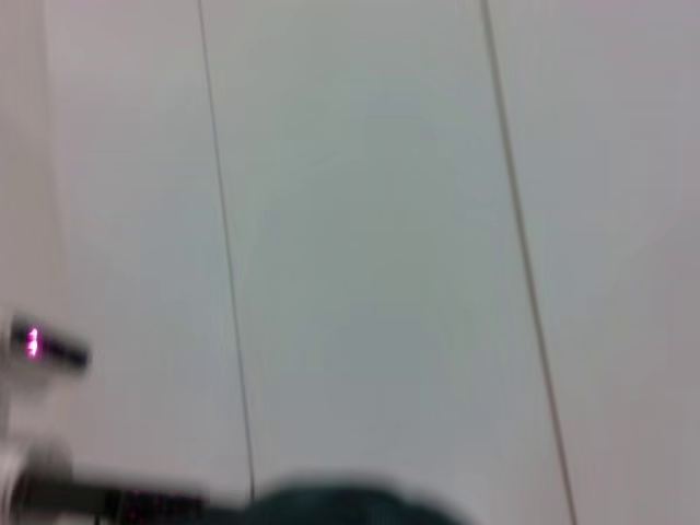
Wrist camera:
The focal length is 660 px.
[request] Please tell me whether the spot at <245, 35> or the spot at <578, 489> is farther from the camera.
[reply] The spot at <245, 35>
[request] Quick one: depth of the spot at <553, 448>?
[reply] 50.8 cm
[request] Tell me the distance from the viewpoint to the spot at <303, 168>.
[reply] 66.2 cm
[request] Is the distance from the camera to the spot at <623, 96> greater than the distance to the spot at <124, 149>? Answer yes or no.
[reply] No
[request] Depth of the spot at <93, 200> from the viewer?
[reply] 86.9 cm
